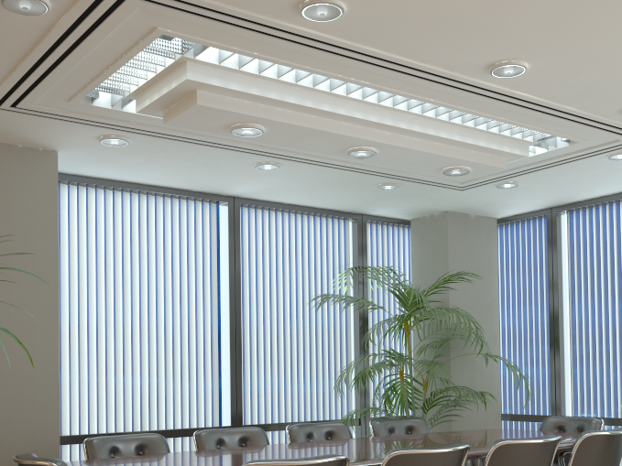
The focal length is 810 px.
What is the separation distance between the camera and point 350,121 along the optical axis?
5.50 meters

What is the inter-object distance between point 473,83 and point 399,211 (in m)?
3.90

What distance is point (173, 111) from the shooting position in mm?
5158

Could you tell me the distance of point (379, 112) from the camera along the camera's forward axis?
555cm

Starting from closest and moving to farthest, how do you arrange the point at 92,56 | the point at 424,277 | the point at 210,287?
1. the point at 92,56
2. the point at 210,287
3. the point at 424,277

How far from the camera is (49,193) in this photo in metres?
6.43

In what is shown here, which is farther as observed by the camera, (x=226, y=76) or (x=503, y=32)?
(x=226, y=76)

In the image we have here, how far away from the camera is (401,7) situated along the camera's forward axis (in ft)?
13.5

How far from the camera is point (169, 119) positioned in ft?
17.1

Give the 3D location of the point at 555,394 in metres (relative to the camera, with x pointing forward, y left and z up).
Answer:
(8.47, -2.63, -1.72)

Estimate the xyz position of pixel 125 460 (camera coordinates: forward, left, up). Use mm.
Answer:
(4980, 1168, -1422)

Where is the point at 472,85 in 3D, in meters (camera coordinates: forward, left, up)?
(5.13, -1.00, 0.90)

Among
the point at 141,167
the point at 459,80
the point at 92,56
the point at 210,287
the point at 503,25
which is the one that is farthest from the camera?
the point at 210,287

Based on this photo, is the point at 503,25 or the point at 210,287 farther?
the point at 210,287

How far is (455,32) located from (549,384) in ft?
17.9

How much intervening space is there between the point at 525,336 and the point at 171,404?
410 centimetres

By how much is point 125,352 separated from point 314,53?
12.5 ft

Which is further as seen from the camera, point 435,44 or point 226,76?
point 226,76

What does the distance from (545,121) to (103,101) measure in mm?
3038

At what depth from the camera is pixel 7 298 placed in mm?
6112

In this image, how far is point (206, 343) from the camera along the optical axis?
783cm

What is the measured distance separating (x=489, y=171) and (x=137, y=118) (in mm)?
2721

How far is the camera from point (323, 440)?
615cm
